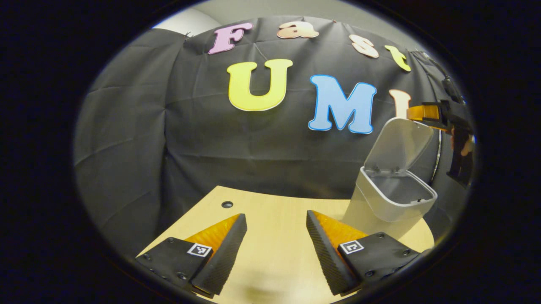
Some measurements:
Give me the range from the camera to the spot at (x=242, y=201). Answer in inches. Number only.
24.2
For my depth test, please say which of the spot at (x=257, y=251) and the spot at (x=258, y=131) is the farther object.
spot at (x=258, y=131)
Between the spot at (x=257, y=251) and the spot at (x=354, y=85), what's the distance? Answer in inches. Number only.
37.1
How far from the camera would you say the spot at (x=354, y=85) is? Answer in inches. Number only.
21.0
